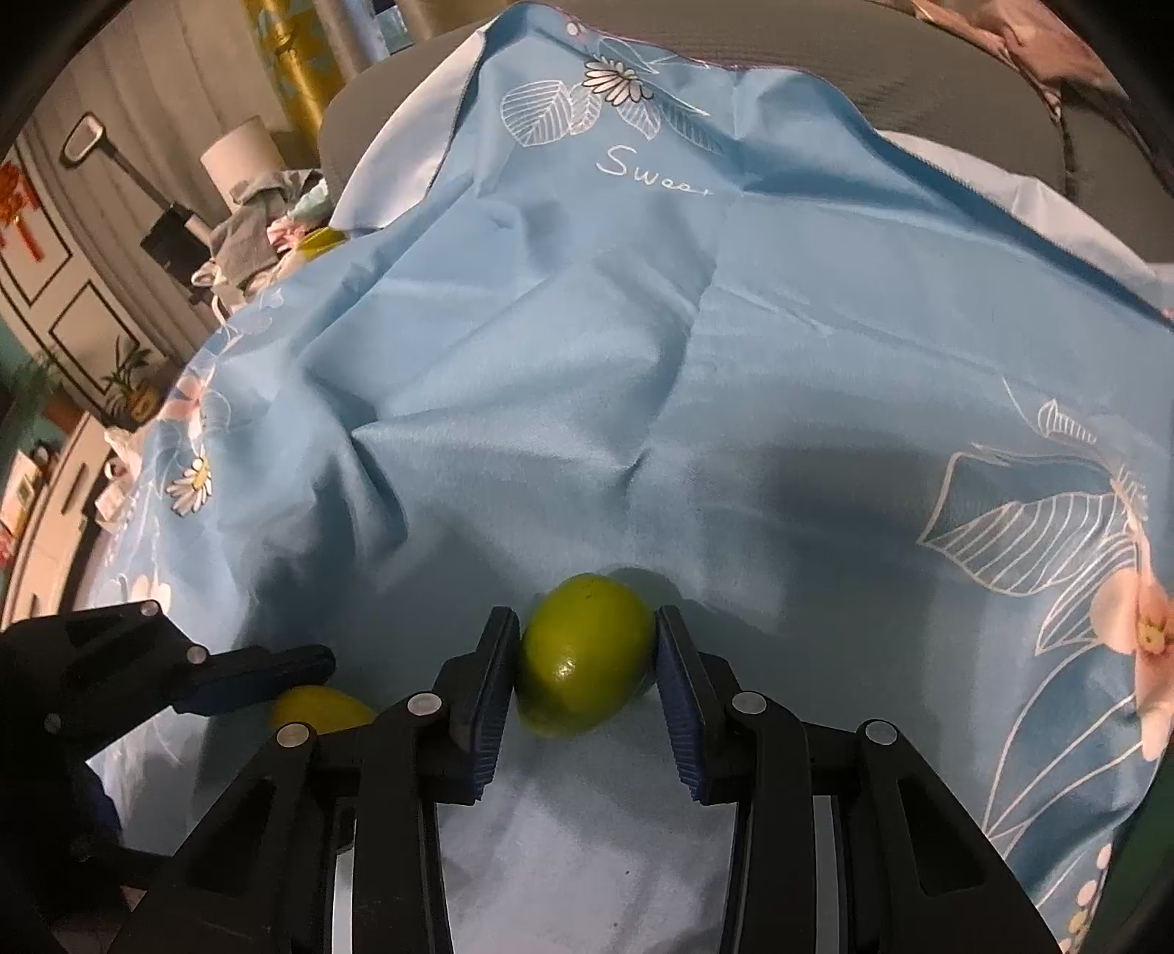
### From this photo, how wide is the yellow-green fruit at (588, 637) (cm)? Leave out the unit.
3.1

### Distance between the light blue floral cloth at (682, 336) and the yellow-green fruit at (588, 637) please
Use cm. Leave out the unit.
12.0

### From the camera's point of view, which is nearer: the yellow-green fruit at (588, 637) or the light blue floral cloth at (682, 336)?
yellow-green fruit

